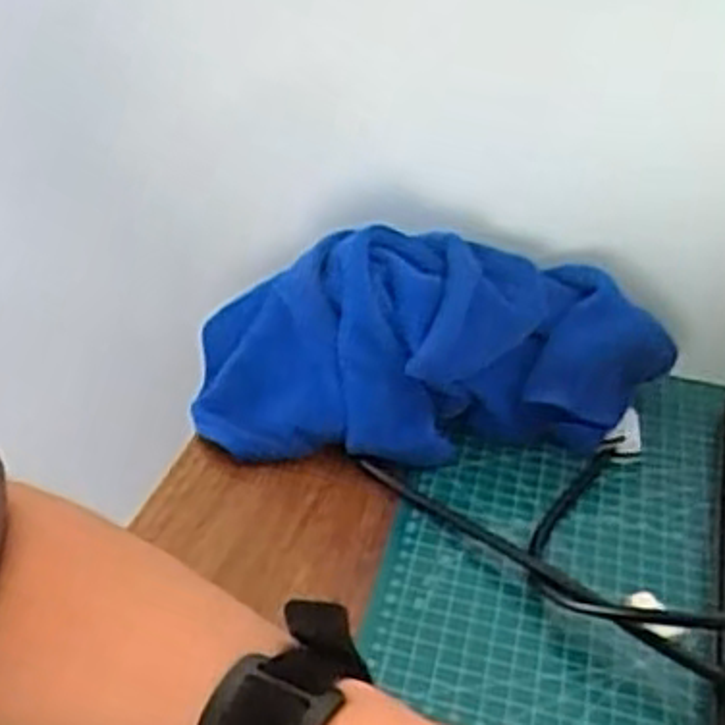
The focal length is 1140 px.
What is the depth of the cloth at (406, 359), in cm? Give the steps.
Edges: (202, 335), (678, 353)
Physical span ≈ 24.6 cm
Span in pixels = sqrt((678 - 202)^2 + (353 - 335)^2) = 476 px
Depth = focal length * physical span / span in pixels = 1140 * 24.6 / 476 = 58.9 cm
